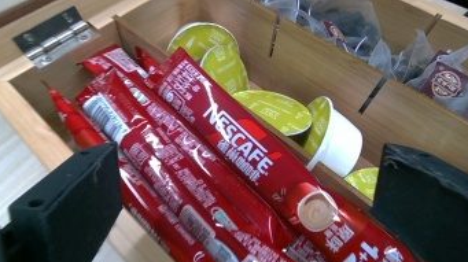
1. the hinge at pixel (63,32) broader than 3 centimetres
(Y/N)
N
